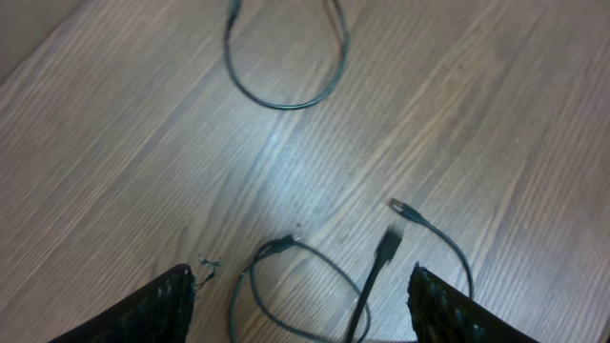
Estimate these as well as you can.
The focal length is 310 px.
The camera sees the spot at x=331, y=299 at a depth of 13.7 in.
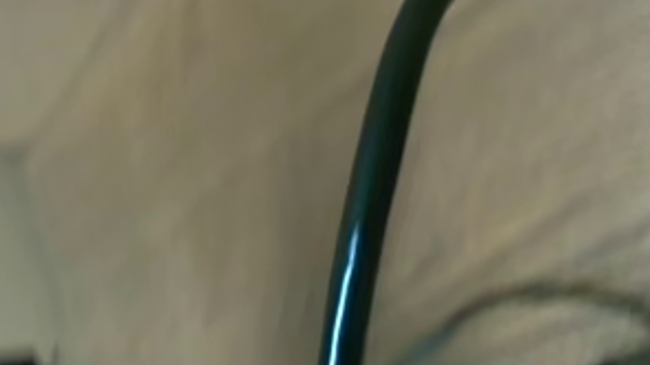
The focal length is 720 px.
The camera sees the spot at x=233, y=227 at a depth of 19.0 in.
